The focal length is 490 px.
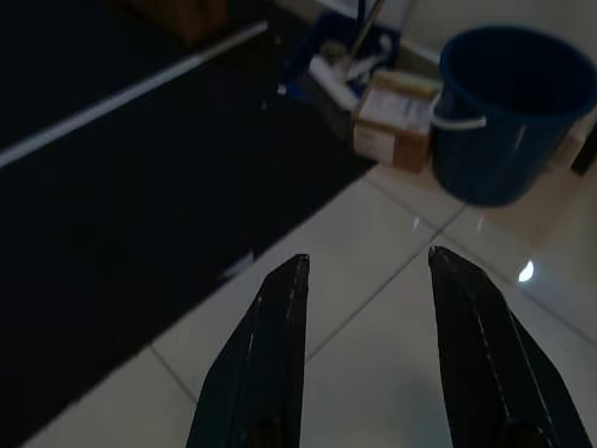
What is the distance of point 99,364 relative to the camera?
2.650 feet

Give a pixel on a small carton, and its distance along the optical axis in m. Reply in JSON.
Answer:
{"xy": [395, 122], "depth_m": 0.946}

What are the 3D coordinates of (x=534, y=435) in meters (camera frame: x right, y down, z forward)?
(0.032, 0.028, 0.064)

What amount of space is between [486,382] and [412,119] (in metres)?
0.924

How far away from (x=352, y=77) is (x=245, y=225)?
456 mm

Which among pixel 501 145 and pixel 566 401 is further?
pixel 501 145

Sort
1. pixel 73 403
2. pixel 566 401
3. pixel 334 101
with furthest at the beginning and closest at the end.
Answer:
1. pixel 334 101
2. pixel 73 403
3. pixel 566 401

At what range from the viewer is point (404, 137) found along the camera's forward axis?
94.5cm

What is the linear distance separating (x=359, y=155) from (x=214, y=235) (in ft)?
1.150

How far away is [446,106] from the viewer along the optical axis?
87.4cm

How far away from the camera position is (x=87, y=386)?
789mm

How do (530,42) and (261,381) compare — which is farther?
(530,42)

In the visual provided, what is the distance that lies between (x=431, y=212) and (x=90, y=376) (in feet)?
2.173

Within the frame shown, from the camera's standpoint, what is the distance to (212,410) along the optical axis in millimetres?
72

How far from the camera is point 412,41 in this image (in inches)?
44.27

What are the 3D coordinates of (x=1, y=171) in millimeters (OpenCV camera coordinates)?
(-621, -110, 1053)

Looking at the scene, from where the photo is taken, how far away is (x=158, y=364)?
31.54 inches

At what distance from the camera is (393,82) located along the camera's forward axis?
1.003 meters
